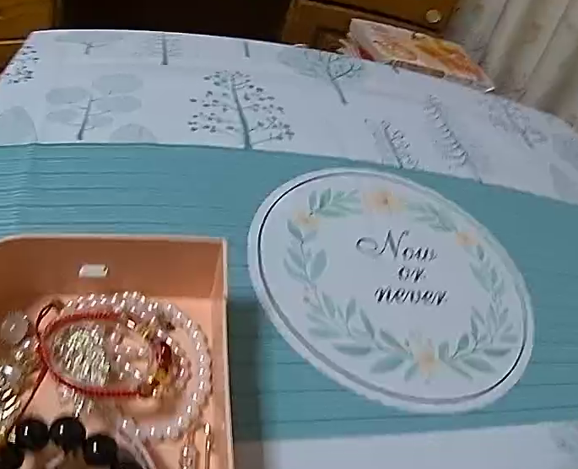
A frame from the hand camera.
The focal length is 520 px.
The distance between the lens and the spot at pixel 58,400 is 22.3 cm.
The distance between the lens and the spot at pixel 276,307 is 29.1 cm.
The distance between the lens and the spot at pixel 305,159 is 40.0 cm.
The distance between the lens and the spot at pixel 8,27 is 96.6 cm.
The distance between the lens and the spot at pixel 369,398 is 26.3 cm.
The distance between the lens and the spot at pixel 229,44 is 51.9 cm.
